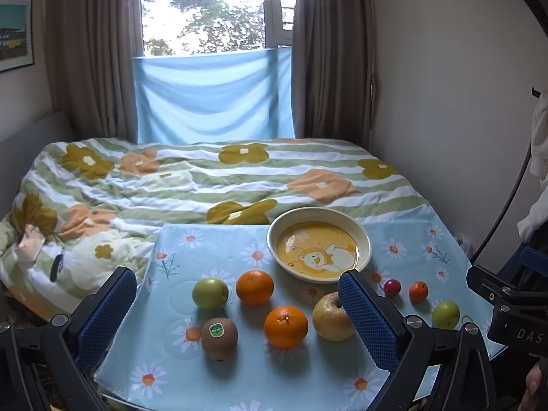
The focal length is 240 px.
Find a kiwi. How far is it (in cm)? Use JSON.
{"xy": [219, 333], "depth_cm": 27.6}
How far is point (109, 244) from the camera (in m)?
0.708
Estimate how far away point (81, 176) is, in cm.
99.7
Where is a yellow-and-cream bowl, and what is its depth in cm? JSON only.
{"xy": [317, 244], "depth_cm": 44.3}
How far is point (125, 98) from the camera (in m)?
1.384
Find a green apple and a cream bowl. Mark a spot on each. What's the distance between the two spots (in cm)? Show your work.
Green apple: pixel (210, 294), depth ≈ 32.3 cm
Cream bowl: pixel (295, 216), depth ≈ 49.4 cm
Difference across the image ≈ 18.6 cm
Depth difference = 49.4 − 32.3 = 17.1 cm
Straight-line distance = √(difference across the image² + depth difference²) = √(18.6² + 17.1²) = 25.3 cm
